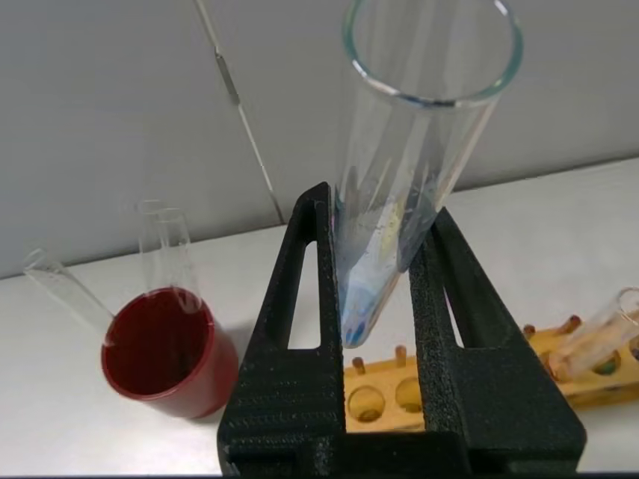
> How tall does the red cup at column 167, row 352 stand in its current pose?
0.094m.
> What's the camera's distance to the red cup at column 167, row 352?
0.395m.
